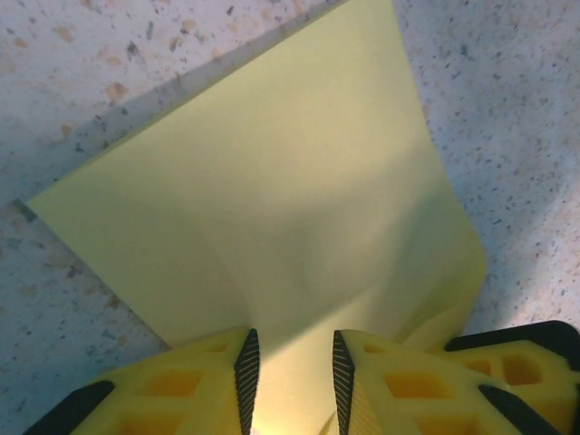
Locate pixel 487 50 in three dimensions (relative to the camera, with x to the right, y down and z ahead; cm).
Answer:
(7.0, -5.9, 12.4)

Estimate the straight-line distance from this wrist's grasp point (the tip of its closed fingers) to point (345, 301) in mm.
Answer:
24

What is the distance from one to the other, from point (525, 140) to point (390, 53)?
8.2 cm

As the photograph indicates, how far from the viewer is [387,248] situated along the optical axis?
0.376 feet

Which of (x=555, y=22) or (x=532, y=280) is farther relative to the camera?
(x=532, y=280)

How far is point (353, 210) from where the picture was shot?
0.344 feet

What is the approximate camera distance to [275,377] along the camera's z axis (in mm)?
101

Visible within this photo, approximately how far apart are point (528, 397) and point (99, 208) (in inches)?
4.57

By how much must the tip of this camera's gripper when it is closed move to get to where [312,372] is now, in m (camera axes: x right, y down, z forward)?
(0.006, 0.014, 0.015)

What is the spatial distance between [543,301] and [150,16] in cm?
20.4

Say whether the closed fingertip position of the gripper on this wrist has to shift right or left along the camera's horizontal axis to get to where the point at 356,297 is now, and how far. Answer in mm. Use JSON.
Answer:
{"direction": "right", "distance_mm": 20}

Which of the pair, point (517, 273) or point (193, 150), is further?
point (517, 273)

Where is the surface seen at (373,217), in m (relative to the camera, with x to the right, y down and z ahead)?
(0.026, 0.000, 0.109)

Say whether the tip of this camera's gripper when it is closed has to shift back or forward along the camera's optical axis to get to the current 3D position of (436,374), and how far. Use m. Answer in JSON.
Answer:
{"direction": "back", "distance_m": 0.027}

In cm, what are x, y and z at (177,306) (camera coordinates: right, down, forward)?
(-2.6, 2.1, 8.2)

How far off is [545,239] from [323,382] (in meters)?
0.130

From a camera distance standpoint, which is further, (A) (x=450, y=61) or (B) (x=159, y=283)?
(A) (x=450, y=61)

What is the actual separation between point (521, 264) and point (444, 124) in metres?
0.085

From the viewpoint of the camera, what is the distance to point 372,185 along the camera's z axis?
10.7cm

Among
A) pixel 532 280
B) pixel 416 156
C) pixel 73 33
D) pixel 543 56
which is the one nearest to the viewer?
pixel 73 33

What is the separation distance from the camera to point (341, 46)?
3.69 inches

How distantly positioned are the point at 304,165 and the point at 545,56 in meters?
0.122

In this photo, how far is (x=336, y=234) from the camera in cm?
10.3

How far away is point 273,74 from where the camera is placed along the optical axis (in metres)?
0.085

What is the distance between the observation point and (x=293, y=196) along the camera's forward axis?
0.308 ft

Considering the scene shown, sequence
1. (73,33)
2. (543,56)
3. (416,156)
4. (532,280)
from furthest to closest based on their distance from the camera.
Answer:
(532,280)
(543,56)
(416,156)
(73,33)

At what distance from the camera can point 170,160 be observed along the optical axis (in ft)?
0.250
